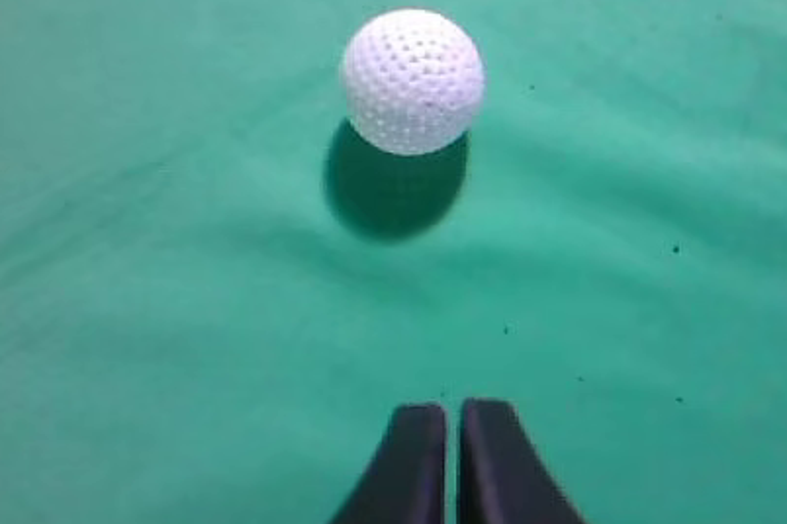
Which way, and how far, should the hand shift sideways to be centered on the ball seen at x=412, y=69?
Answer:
1.1 centimetres left
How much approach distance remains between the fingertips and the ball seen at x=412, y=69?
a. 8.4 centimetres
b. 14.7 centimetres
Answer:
b
